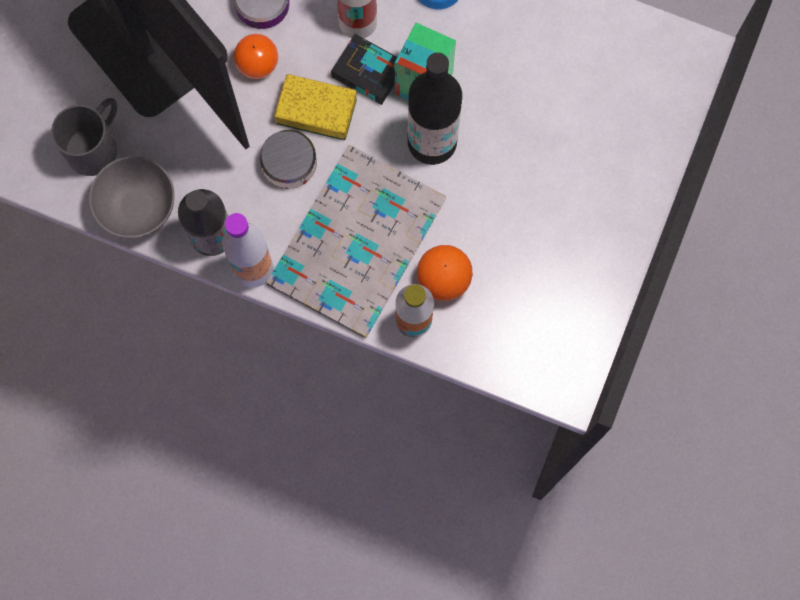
[request] For this image, determine the depth of the can at (288, 159). I need it in metres. Number only.
[reply] 2.13
[request] For this image, determine the depth of the bottle at (246, 251). I need it in metres. Number only.
[reply] 1.96
[request] For this image, determine the depth of pixel (417, 204). I need it in metres. Number only.
[reply] 2.14
[request] For this image, determine the depth of pixel (321, 209). I need it in metres. Number only.
[reply] 2.13
[request] For this image, determine the depth of pixel (428, 163). I need it in metres. Number only.
[reply] 2.16
[request] For this image, determine the depth of pixel (80, 9). I need it in metres. Number only.
[reply] 2.21
